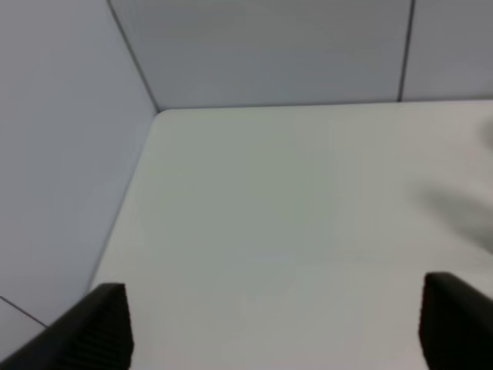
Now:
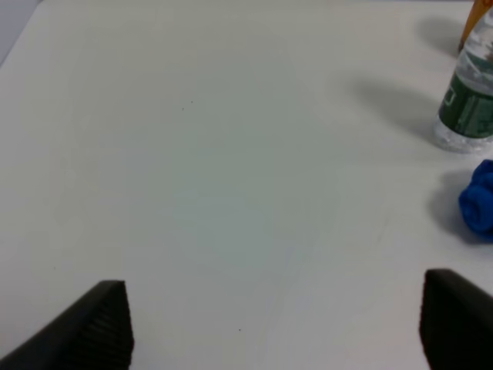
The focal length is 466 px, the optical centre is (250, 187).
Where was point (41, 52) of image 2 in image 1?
[160, 172]
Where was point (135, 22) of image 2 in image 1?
[232, 138]
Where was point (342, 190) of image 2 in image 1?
[416, 308]
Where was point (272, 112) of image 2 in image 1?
[352, 227]
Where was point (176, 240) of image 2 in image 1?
[281, 355]
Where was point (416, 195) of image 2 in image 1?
hidden
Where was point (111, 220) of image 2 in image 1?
[229, 335]
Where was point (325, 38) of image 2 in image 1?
[396, 146]
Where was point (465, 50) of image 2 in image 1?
out of view
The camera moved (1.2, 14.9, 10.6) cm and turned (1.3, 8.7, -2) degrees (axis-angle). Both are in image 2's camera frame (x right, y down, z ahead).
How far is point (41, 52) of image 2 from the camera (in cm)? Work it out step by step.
Same point in image 1: (160, 172)
Lens distortion: small
Without the rotation = (160, 172) rotated by (-1.3, -8.7, 2) degrees = (84, 178)
Disparity in y = 178 - 52 = 126 px
Pixels from centre = 178 - 187 = -9 px
Depth = (focal length · move down - pixels from centre · move ahead) / disparity = (466 · 14.9 - (-9) · 10.6) / 126 = (6943.4 - (-95.4)) / 126 = 7038.8 / 126 = 55.9 cm
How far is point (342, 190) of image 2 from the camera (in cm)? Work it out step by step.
Same point in image 1: (416, 308)
Lens distortion: small
Without the rotation = (416, 308) rotated by (-1.3, -8.7, 2) degrees = (336, 319)
Disparity in y = 319 - 190 = 129 px
Pixels from centre = 319 - 187 = 132 px
Depth = (focal length · move down - pixels from centre · move ahead) / disparity = (466 · 14.9 - 132 · 10.6) / 129 = (6943.4 - 1399.2) / 129 = 5544.2 / 129 = 43.0 cm
